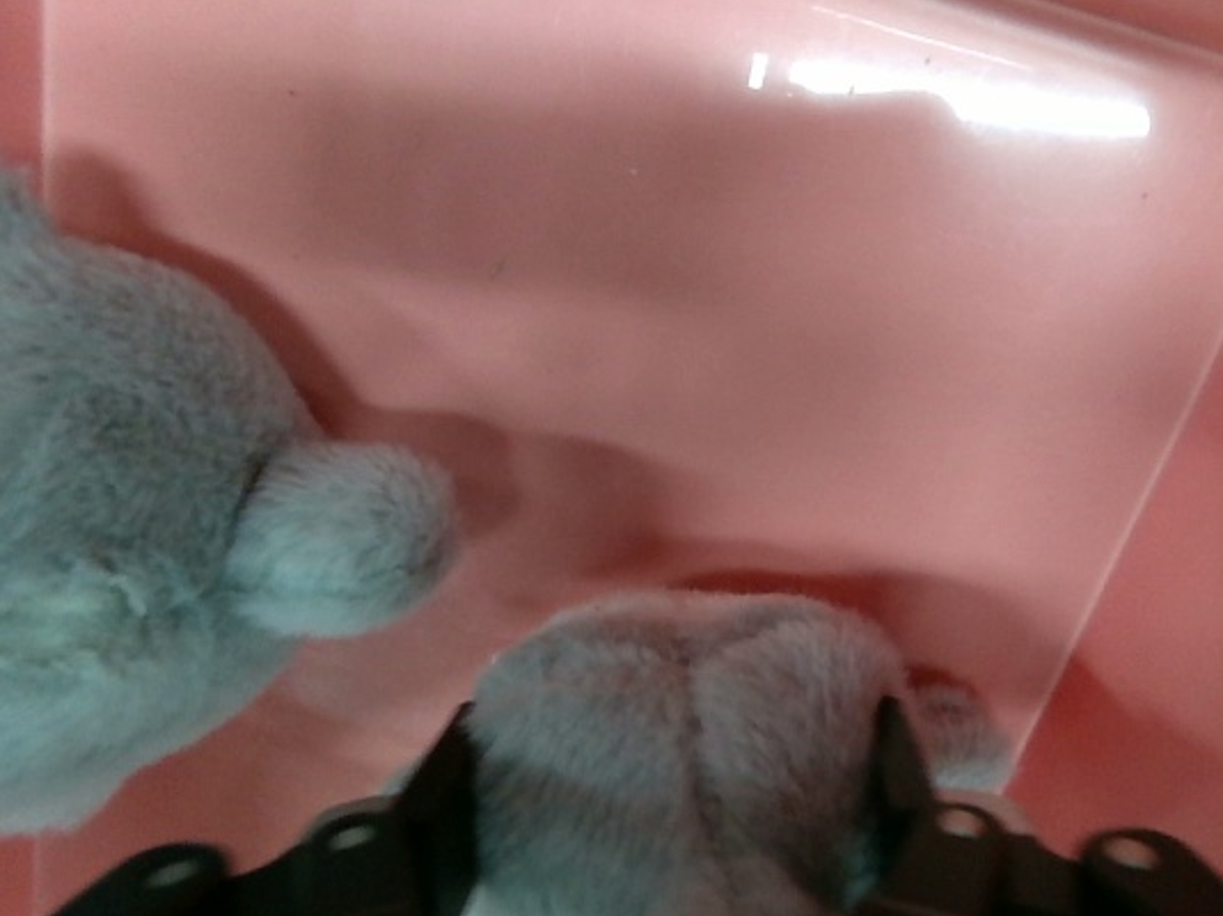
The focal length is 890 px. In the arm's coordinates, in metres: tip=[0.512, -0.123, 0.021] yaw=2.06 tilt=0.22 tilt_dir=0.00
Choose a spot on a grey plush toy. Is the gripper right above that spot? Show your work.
Grey plush toy: at (674, 743)
Where the gripper would land: (696, 667)
Error right in the image ~ 0.005 m (measured parallel to the ground, though from here the point appears left of the landing spot)
Error up in the image ~ 0.024 m (measured parallel to the ground, though from here the point appears below the landing spot)
Image right, in the arm's axes = (cos(yaw), sin(yaw)) = (cos(2.06), sin(2.06)) = (-0.470, 0.883)
Image up, in the arm's axes = (-sin(yaw), cos(yaw)) = (-0.883, -0.470)
Move = error right * image right + error up * image up = 0.005 * (-0.470, 0.883) + 0.024 * (-0.883, -0.470) = (-0.024, -0.007) m
Goal = tip + move = (0.512, -0.123) + (-0.024, -0.007) = (0.488, -0.130) m
Distance to move = sqrt((-0.024)**2 + (-0.007)**2) = 0.025 m
Lined up (within 0.02 m)? 0.025 >= 0.02, so no
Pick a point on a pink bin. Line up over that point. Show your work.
Pink bin: at (949, 248)
Where the gripper would land: (696, 667)
Error right in the image ~ 0.046 m
Error up in the image ~ 0.087 m
Image right, in the arm's axes = (cos(yaw), sin(yaw)) = (cos(2.06), sin(2.06)) = (-0.470, 0.883)
Image up, in the arm's axes = (-sin(yaw), cos(yaw)) = (-0.883, -0.470)
Move = error right * image right + error up * image up = 0.046 * (-0.470, 0.883) + 0.087 * (-0.883, -0.470) = (-0.098, 0.000) m
Goal = tip + move = (0.512, -0.123) + (-0.098, 0.000) = (0.414, -0.123) m
Distance to move = sqrt((-0.098)**2 + 0.000**2) = 0.098 m
Lined up before the move (within 0.02 m)? 0.098 >= 0.02, so no
